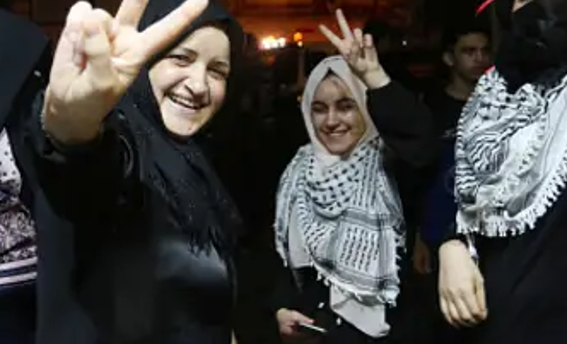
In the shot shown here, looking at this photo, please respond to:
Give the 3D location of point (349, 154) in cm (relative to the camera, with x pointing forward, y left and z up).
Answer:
(352, -22, 6)

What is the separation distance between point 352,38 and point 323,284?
32.4 inches

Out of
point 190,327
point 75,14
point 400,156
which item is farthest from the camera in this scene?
point 400,156

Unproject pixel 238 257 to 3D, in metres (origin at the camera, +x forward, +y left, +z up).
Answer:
(2.44, 0.11, -0.20)

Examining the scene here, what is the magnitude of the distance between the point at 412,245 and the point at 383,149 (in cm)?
35

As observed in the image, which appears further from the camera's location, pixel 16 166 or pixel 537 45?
pixel 537 45

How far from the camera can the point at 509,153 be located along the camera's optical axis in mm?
2675

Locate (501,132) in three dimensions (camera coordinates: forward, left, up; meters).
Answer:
(2.73, -0.57, 0.10)

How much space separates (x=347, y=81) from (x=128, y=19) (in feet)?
6.00

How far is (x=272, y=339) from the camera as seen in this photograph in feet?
21.7

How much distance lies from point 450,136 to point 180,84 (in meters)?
1.59

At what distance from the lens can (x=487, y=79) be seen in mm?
2924

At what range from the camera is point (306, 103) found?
3.62 meters

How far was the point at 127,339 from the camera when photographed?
1.92 meters

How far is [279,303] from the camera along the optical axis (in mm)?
3508

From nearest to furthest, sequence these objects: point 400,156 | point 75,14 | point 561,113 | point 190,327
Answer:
1. point 75,14
2. point 190,327
3. point 561,113
4. point 400,156

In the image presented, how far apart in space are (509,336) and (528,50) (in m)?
0.74

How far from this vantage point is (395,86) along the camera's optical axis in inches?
126

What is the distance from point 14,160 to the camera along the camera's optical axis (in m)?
2.11

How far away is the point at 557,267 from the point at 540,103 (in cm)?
43

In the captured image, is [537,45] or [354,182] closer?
[537,45]

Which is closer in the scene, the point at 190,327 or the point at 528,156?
the point at 190,327

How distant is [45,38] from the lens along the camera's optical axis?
218 centimetres
